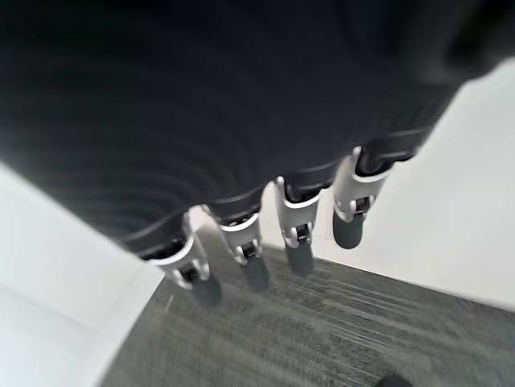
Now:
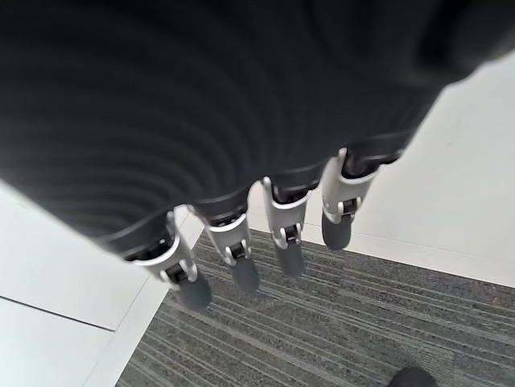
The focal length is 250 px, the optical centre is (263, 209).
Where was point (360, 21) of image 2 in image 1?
on the gripper
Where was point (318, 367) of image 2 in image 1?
[302, 376]
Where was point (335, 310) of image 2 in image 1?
[321, 320]
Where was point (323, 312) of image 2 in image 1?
[309, 321]
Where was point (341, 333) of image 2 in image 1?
[325, 342]
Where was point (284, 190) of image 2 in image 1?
moved
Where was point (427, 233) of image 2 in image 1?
[408, 251]
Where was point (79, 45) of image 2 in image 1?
on the gripper
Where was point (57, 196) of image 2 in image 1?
on the gripper
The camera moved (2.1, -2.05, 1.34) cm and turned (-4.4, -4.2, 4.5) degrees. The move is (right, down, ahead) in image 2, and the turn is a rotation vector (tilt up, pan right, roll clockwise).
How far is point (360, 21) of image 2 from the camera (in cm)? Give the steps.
Match in image 1: it moves with the camera, so can't triangulate
Estimated depth: about 4.1 cm
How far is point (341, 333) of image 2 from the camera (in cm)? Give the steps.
Match in image 1: (325, 342)
Lens distortion: small
Corrected for the turn = (325, 342) rotated by (4.4, 4.2, -4.5) degrees = (352, 315)
Shift in y = 315 - 333 = -18 px
Pixels from centre = 315 - 209 = 106 px
Depth = (focal length * move down - pixels from centre * move ahead) / shift = (250 * (-2.05) - 106 * 1.34) / (-18) = (-512.5 - 142.04) / (-18) = -654.54 / (-18) = 36.4 cm
